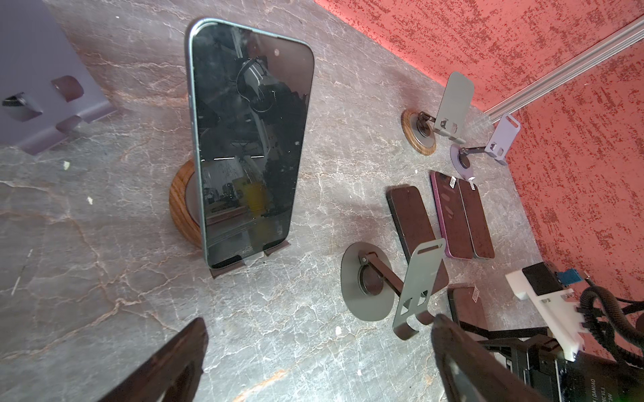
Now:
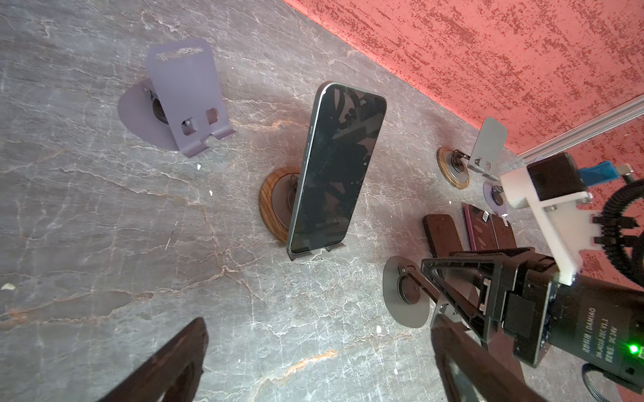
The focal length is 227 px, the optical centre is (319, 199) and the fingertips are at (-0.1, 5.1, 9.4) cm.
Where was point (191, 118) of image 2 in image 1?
[23, 94]
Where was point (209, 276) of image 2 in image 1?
[94, 317]
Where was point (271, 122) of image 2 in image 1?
[184, 93]
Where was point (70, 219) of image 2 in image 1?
out of view
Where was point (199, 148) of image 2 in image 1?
[55, 138]
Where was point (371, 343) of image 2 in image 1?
[329, 348]
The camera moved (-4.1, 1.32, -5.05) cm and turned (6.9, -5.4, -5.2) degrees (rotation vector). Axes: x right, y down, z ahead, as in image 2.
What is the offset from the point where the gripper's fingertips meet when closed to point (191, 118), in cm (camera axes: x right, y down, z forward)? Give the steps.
In image 1: (23, 94)
Lens distortion: small
Without the rotation = (23, 94) rotated by (-6.9, 5.4, 5.2) degrees = (94, 113)
Shift in x = 94 - 191 = -97 px
Pixels from centre = 94 - 319 = -225 px
Depth = (focal length × move right - pixels from centre × move ahead) / shift = (227 × (-4.1) - (-225) × (-5.05)) / (-97) = (-930.7 - 1136.25) / (-97) = -2066.95 / (-97) = 21.3 cm
Right of the camera ≈ -12.1 cm
Down from the camera ≈ -7.1 cm
Offset = (right, down, depth) - fingertips = (-12.1, -7.1, 21.3) - (-0.1, 5.1, 9.4) = (-12.0, -12.2, 11.9) cm
Between the fingers? no
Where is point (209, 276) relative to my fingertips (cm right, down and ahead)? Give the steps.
In image 1: (94, 317)
Lens distortion: small
Without the rotation = (94, 317) rotated by (-6.9, 5.4, 5.2) degrees = (110, 322)
Shift in x = 110 - 209 = -99 px
Pixels from centre = 110 - 319 = -209 px
Depth = (focal length × move right - pixels from centre × move ahead) / shift = (227 × (-4.1) - (-209) × (-5.05)) / (-99) = (-930.7 - 1055.45) / (-99) = -1986.15 / (-99) = 20.1 cm
Right of the camera ≈ -9.8 cm
Down from the camera ≈ 6.4 cm
Offset = (right, down, depth) - fingertips = (-9.8, 6.4, 20.1) - (-0.1, 5.1, 9.4) = (-9.7, 1.3, 10.7) cm
Between the fingers? no
